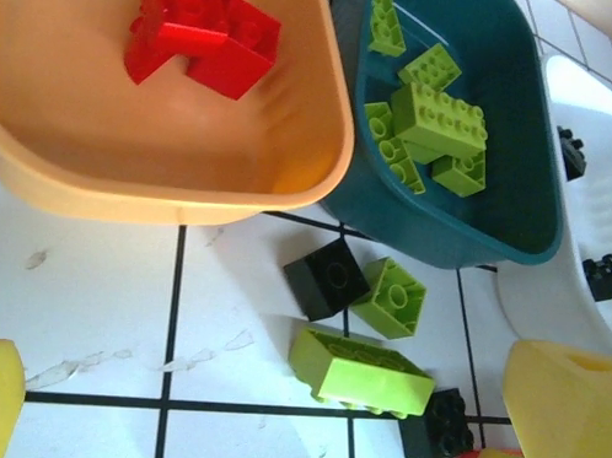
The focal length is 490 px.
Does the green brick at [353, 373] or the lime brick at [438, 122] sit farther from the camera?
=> lime brick
